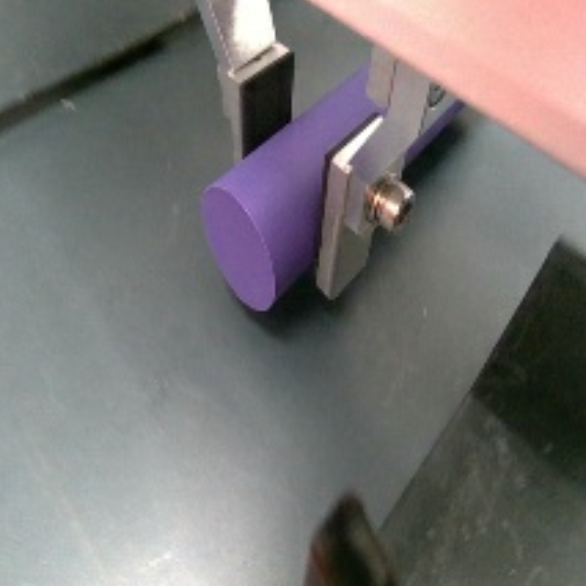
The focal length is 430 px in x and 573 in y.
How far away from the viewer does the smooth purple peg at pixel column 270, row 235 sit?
About 118 mm.
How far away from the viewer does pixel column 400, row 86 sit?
About 96 mm.
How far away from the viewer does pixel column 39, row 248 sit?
About 161 mm.
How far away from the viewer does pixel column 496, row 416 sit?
About 125 mm.
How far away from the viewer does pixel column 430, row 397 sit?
About 136 mm.
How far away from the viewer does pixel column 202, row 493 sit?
About 117 mm.
